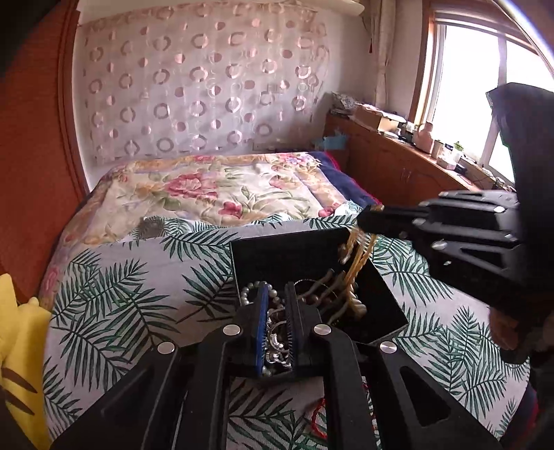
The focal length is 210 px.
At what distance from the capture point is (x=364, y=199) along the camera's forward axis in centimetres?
98.6

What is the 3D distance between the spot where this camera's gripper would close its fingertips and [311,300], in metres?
0.069

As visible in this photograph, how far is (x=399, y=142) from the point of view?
1.295m

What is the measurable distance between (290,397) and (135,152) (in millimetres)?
2093

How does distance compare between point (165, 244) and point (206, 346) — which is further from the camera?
point (165, 244)

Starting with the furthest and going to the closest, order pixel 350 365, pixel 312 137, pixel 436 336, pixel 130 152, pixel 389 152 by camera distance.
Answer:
1. pixel 312 137
2. pixel 130 152
3. pixel 389 152
4. pixel 436 336
5. pixel 350 365

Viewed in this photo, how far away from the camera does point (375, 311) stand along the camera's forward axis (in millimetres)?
180

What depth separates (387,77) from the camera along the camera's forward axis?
1.403m

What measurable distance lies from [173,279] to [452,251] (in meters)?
0.250

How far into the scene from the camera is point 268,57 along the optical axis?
1366 millimetres

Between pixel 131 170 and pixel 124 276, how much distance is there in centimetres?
105.6

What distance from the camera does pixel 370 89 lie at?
5.155 feet

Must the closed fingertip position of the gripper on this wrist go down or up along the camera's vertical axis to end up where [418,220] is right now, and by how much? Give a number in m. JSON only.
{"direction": "up", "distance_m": 0.044}

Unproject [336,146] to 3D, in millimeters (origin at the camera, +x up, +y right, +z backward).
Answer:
(768, 513, -1676)

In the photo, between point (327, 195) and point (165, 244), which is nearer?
point (165, 244)

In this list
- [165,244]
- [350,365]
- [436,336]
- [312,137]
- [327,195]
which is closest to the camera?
[350,365]

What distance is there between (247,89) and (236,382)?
6.516 feet

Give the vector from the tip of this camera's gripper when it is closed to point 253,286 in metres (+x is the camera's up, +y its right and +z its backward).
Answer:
(-0.018, -0.023, -0.087)

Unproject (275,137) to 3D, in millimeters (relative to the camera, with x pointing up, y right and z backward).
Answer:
(950, -7, -1913)

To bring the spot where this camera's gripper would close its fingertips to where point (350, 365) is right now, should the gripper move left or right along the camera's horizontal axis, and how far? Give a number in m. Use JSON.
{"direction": "right", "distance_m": 0.025}

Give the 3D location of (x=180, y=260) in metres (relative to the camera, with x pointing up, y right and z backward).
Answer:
(-0.031, -0.118, -0.242)

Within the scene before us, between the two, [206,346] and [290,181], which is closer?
[206,346]

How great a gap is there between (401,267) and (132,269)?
363 millimetres

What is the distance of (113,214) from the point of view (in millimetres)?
667

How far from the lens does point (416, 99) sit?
1.267 meters

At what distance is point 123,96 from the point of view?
1.144 m

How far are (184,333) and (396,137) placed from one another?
1.793 metres
